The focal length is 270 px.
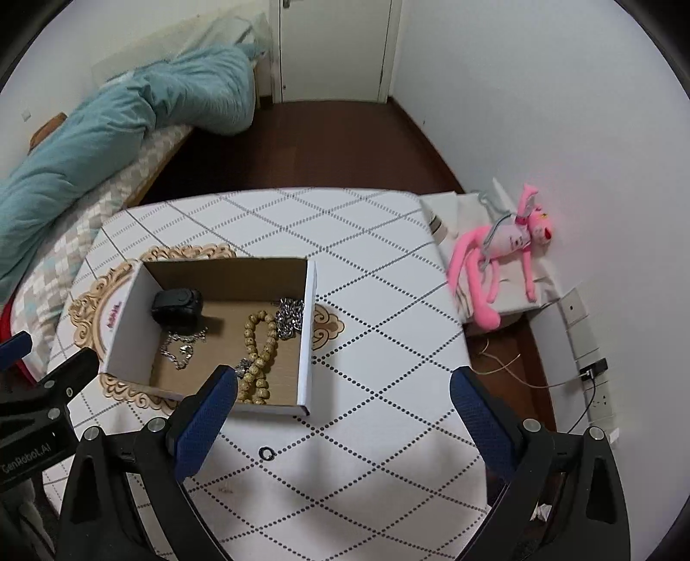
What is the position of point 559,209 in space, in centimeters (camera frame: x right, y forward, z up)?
(58.9, 51.7, 22.8)

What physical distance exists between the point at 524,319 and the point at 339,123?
1.564 m

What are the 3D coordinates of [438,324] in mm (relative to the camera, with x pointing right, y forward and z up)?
(104, 275, -35)

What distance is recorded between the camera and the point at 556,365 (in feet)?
1.848

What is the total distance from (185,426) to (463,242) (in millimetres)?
732

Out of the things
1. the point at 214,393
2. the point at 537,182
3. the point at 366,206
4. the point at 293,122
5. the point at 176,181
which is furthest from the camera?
the point at 293,122

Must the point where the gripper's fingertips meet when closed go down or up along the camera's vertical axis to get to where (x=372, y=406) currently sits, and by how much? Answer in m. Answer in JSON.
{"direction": "down", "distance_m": 0.068}

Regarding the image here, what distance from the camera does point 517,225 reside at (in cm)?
60.4

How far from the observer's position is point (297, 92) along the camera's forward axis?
5.505 ft

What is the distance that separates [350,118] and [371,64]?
0.600 m

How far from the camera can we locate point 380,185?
1.141 meters

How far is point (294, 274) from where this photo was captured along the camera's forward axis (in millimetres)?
237

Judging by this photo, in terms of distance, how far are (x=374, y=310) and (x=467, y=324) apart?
1.513ft

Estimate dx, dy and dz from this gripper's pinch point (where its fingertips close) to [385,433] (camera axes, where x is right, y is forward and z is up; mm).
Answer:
(37, 85, -91)

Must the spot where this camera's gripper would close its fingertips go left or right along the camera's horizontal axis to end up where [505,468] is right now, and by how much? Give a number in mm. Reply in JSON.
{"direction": "right", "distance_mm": 47}

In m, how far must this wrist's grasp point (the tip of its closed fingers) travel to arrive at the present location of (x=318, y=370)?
0.122

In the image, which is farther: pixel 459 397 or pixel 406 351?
pixel 406 351

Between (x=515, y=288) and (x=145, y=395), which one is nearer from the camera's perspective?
(x=145, y=395)

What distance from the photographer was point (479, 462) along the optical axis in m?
0.196

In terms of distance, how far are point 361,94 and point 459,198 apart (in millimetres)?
1683

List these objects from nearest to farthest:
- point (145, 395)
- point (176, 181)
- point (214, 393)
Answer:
point (214, 393), point (145, 395), point (176, 181)

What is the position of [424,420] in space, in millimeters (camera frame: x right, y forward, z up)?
(77, 221, -119)

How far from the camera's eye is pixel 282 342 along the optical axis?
9.95 inches

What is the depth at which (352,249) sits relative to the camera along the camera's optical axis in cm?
32.3

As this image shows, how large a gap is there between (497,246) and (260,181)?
101.5 centimetres

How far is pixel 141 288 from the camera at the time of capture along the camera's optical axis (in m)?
0.209

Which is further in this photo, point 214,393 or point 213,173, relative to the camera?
point 213,173
